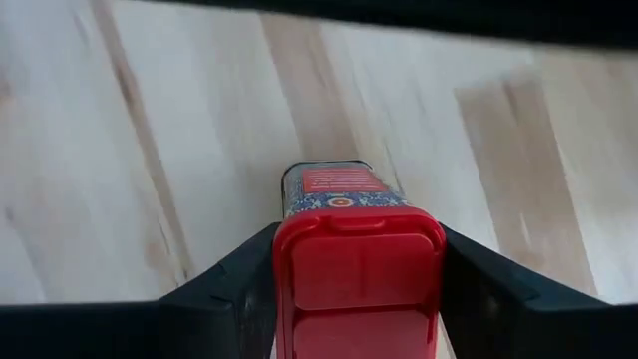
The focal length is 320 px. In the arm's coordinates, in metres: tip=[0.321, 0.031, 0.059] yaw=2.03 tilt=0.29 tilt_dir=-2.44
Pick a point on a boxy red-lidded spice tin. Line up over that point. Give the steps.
Boxy red-lidded spice tin: pixel (357, 269)
Going straight down, the gripper lands at: (356, 236)
Offset right in the picture ~ -0.001 m
Offset up in the picture ~ -0.002 m
Picture right, in the arm's axes = (cos(yaw), sin(yaw)) = (cos(2.03), sin(2.03)) = (-0.443, 0.896)
Picture up, in the arm's axes = (-sin(yaw), cos(yaw)) = (-0.896, -0.443)
Move = offset right * picture right + offset up * picture up = -0.001 * (-0.443, 0.896) + (-0.002) * (-0.896, -0.443) = (0.002, 0.000) m
Goal = tip + move = (0.321, 0.031) + (0.002, 0.000) = (0.323, 0.031) m
Distance to move = sqrt(0.002**2 + 0.000**2) = 0.002 m
Lined up before the move (within 0.02 m)? 0.002 < 0.02, so yes
